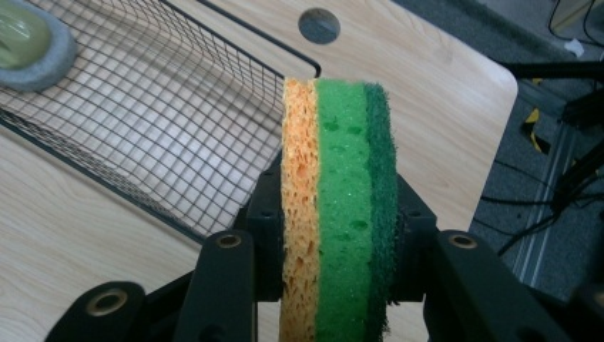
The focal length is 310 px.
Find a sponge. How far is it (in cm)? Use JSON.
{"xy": [338, 167], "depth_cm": 7.4}
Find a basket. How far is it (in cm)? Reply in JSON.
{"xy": [158, 117], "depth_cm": 30.2}
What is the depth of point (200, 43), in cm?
32.6
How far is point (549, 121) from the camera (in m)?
1.156
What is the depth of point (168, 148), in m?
0.297
